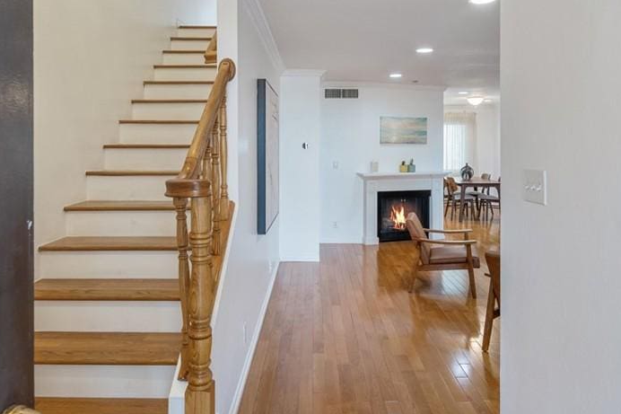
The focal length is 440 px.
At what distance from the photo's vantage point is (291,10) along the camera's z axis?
3.14 m

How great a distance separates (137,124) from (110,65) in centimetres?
44

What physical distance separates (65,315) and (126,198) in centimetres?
94

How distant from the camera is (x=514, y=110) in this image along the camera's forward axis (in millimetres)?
1815

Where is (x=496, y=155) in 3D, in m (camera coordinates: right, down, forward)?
(4.57, -1.26, 10.86)

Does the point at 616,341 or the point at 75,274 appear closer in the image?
the point at 616,341

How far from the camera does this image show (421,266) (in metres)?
4.31

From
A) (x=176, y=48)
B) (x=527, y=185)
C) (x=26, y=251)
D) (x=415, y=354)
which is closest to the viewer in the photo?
(x=26, y=251)

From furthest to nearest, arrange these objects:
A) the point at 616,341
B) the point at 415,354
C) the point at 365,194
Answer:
the point at 365,194 > the point at 415,354 > the point at 616,341

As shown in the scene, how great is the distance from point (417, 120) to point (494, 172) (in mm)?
4697

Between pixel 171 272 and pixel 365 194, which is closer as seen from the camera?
pixel 171 272

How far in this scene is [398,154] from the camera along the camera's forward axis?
721cm

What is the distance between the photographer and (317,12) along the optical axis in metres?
3.18

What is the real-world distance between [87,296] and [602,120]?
2.22 meters

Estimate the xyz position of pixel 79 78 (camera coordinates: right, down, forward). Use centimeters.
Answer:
(-144, -80, 279)

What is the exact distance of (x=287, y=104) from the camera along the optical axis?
5.59 meters

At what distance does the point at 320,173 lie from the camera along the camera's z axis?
270 inches

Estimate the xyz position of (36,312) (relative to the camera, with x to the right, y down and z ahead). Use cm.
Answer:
(-136, 53, 224)

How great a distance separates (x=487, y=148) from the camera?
10944mm

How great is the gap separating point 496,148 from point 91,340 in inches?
416

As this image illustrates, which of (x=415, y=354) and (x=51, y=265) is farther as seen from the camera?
(x=415, y=354)

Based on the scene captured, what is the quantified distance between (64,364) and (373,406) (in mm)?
1526

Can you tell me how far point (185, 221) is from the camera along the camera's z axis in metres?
1.69
